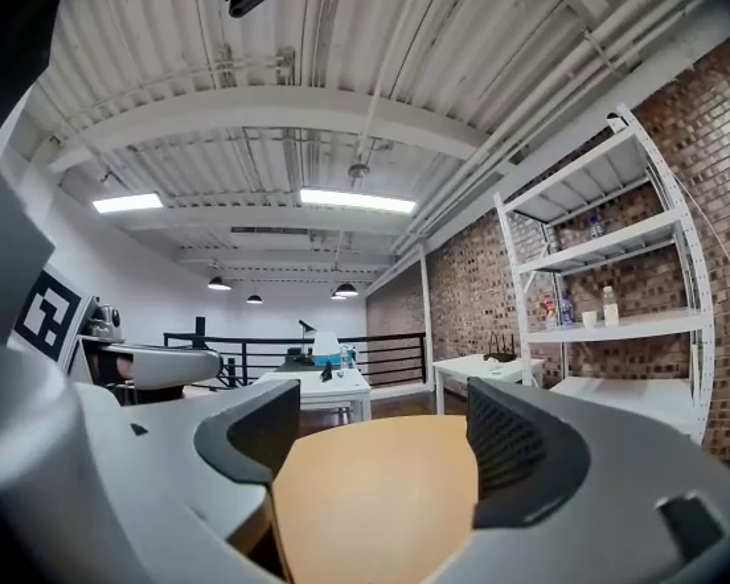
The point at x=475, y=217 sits 2.31 metres from the camera.
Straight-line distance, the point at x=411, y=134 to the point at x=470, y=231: 1.58 metres.
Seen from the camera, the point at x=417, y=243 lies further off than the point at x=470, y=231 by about 1.26 metres.
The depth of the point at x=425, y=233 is 3.44 metres.
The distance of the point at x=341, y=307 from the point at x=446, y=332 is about 3.41 metres.
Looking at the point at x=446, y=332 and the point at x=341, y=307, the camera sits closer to the point at x=446, y=332.
